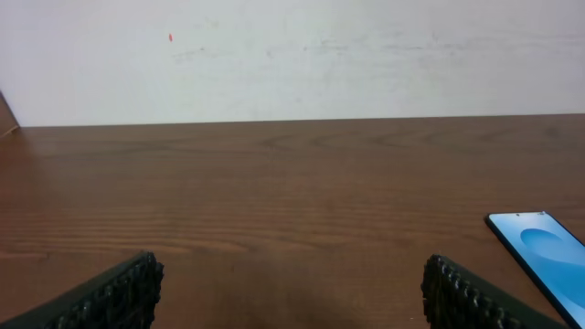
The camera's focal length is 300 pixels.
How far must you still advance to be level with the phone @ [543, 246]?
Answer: 166 mm
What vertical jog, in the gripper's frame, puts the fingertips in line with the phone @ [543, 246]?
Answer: 138 mm down
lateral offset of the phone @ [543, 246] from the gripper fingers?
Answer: 258 mm right
